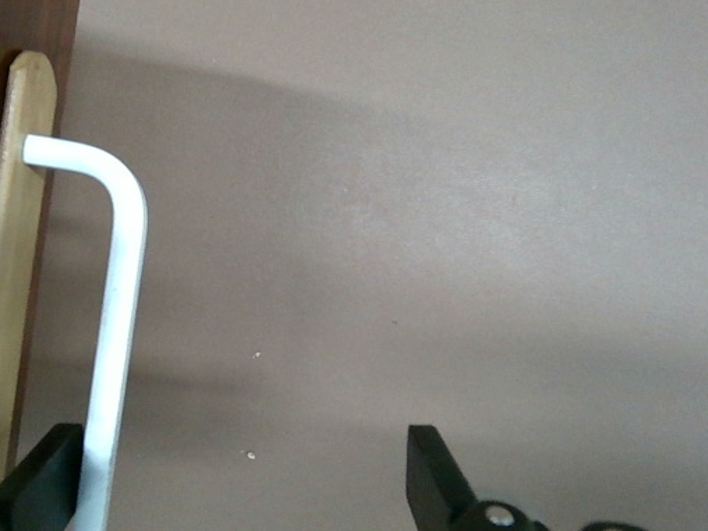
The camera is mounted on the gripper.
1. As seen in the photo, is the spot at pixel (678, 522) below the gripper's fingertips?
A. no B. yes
B. yes
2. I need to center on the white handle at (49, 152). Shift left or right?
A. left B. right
A. left
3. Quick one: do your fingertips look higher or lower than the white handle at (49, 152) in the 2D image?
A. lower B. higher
A. lower
